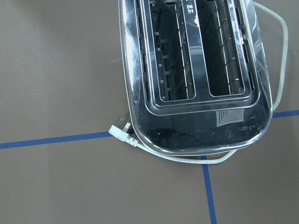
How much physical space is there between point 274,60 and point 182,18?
0.923 feet

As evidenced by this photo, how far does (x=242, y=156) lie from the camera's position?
39.7 cm

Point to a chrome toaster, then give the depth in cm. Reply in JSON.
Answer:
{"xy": [195, 80], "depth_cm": 22.8}

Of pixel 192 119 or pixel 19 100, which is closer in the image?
pixel 192 119

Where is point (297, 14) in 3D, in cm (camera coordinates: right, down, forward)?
(31.0, -20.7, 45.1)

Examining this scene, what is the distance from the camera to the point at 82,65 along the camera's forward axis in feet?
1.390

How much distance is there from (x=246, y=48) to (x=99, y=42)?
29.1 centimetres

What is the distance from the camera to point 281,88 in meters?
0.392

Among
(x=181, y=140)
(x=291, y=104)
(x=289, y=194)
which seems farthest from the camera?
(x=291, y=104)

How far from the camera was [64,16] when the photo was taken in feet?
1.448

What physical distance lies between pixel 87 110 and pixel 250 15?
0.992ft

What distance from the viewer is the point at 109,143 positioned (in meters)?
0.398

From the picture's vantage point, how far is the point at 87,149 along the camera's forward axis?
0.395m

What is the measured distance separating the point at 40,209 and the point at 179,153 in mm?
298

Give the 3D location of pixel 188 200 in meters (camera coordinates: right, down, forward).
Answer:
(0.068, 0.155, 0.381)

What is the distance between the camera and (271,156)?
397 millimetres

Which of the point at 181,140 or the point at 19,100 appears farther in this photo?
the point at 19,100

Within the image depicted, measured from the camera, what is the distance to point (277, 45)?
436mm
